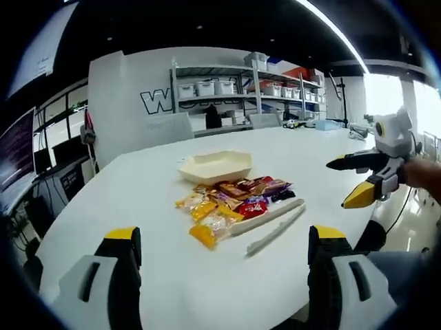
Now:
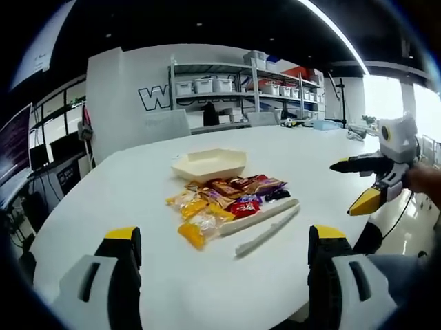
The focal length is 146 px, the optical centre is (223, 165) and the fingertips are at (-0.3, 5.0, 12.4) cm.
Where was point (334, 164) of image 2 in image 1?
[330, 162]
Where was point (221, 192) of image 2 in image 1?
[229, 194]
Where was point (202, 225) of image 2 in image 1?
[214, 226]
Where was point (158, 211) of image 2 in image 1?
[166, 213]
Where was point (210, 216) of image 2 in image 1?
[220, 218]
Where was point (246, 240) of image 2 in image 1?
[255, 239]
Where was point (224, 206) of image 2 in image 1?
[233, 207]
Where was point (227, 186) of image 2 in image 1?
[234, 188]
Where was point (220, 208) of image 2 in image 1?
[229, 209]
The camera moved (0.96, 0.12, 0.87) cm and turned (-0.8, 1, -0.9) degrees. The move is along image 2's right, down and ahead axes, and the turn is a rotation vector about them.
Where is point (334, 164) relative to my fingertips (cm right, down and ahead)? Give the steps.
Match in image 1: (330, 162)
Lens distortion: too large to triangulate
Depth by eye: about 23.9 cm
Right of the camera: about 23.1 cm
Down from the camera: about -0.1 cm
From the fingertips = (right, down, depth) - fingertips = (23.1, -0.1, 23.9) - (-0.3, 5.0, 12.4) = (23.4, -5.1, 11.5) cm
Between the fingers? no
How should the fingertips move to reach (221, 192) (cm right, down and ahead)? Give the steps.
Match in image 1: (229, 194)
Lens distortion: small
With the camera's turn undone = (229, 194) rotated by (0.8, -1, 0.9) degrees = (226, 192)
Parallax in x = 226 - 221 = 5 px, too small to triangulate
Depth by eye: about 27.8 cm
Right of the camera = (x - centre x) * depth / focal length = (221 - 223) * 27.8 / 146 = -0.4 cm
Down from the camera = (y - centre y) * depth / focal length = (192 - 165) * 27.8 / 146 = 5.1 cm
From the fingertips = (right, down, depth) - fingertips = (-0.4, 5.1, 27.8) - (-0.3, 5.0, 12.4) = (-0.1, 0.1, 15.4) cm
Between the fingers? no
